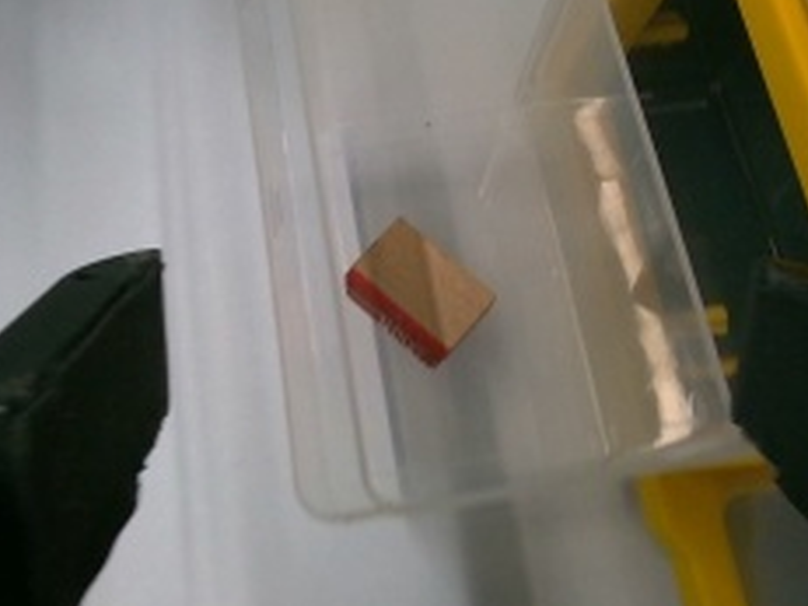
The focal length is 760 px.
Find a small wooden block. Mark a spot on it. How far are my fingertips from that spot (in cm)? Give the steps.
Where the fingertips would meet: at (436, 282), depth ~ 11.2 cm
Small wooden block: at (410, 285), depth ~ 20.7 cm
Ahead = object depth - fingertip depth = 20.7 - 11.2 = 9.5 cm
Right of the fingertips ~ 0.1 cm
Down from the fingertips ~ 0.6 cm
Distance = sqrt(ahead**2 + right**2 + down**2) = sqrt(9.5**2 + 0.1**2 + 0.6**2) = 9.5 cm
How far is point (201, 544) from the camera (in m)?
0.22
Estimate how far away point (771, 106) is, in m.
0.22
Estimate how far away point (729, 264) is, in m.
0.23
